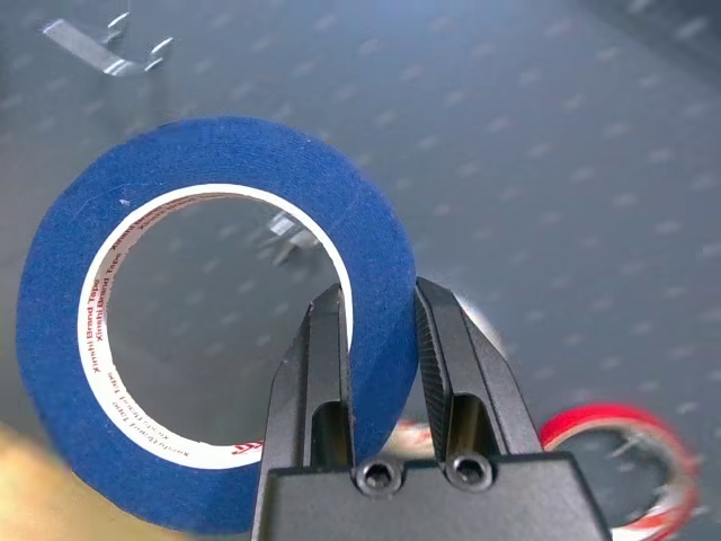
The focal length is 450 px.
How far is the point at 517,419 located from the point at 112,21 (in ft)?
0.947

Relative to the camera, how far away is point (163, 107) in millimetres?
258

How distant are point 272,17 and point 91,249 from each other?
176mm

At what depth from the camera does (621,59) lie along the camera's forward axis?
23.4 cm

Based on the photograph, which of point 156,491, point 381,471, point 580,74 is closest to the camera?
point 381,471

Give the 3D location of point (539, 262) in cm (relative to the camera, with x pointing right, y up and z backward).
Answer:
(11.1, 0.5, -26.7)

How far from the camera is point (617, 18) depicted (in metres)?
0.229

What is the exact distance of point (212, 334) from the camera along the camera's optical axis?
1.005ft

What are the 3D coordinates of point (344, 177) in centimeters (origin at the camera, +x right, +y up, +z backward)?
(-0.3, 2.4, -11.7)

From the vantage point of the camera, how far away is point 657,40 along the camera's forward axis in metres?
0.230

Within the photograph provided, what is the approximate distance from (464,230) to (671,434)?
0.204 metres

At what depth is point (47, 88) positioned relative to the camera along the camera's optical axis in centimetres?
26.3

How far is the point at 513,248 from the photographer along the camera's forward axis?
26.6 cm

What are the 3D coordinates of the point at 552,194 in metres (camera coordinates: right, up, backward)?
(0.114, 0.044, -0.255)

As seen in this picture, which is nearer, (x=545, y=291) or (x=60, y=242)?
(x=60, y=242)

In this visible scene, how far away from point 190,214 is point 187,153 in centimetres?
17.3

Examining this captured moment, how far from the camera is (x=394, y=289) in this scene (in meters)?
0.118

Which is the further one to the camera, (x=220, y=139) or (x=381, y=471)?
(x=220, y=139)

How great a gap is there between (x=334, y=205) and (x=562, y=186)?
0.618ft

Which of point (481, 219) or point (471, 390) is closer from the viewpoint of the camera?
point (471, 390)

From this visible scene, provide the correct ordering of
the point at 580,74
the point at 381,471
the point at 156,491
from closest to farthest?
the point at 381,471, the point at 156,491, the point at 580,74

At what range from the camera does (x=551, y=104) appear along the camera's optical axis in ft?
0.794

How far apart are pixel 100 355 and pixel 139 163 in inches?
2.10
